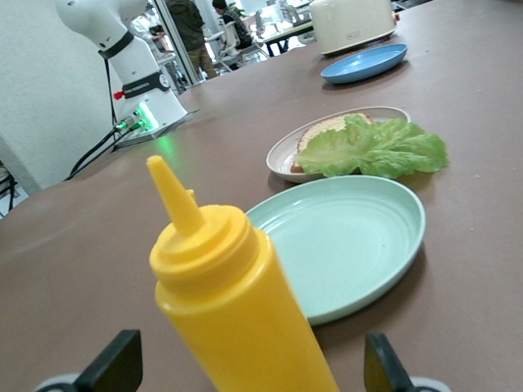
Locate the bottle and estimate the distance from the camera (inches).

x=251, y=329, 5 inches

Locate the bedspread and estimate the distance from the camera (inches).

I don't see the bedspread anywhere in the frame.

